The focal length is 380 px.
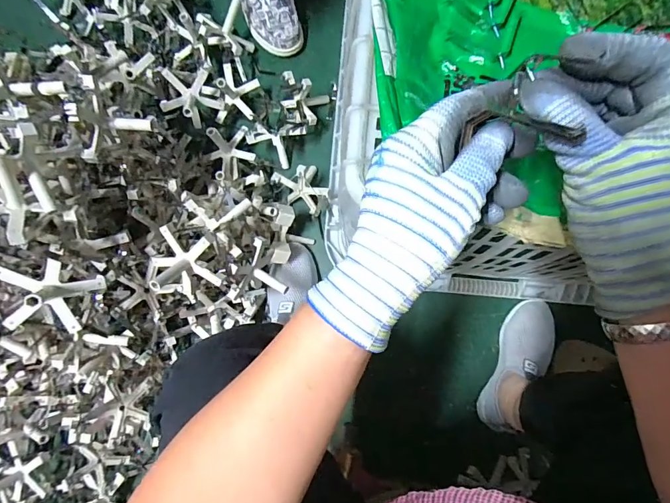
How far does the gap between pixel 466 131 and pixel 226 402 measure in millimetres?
206

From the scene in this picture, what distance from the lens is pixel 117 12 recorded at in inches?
28.95

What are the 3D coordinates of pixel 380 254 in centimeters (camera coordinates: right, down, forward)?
(2.4, 0.2, 19.7)

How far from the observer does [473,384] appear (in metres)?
0.688

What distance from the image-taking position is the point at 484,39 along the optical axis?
337 mm

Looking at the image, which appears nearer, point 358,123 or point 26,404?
point 358,123

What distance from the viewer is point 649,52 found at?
17.6 centimetres

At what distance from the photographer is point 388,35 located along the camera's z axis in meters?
0.323

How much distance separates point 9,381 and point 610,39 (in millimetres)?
867

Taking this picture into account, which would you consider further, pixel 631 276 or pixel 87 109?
pixel 87 109

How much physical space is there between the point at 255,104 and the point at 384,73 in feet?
1.676

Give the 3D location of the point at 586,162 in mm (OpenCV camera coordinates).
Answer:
(133, -47, 194)

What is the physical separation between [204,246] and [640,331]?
480 mm

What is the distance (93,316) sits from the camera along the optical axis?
609 millimetres

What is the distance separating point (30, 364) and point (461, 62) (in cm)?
72.7

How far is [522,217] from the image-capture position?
11.64 inches

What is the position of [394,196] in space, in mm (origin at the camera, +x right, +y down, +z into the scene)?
(31, -28, 196)

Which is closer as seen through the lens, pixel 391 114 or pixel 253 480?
pixel 253 480

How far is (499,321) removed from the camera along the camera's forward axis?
0.691 m

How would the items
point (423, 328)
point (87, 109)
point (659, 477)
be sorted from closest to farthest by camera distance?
point (659, 477) → point (87, 109) → point (423, 328)

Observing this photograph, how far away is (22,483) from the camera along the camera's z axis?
665mm

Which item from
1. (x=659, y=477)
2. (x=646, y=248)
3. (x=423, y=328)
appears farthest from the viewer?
(x=423, y=328)

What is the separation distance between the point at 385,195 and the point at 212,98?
0.629 m
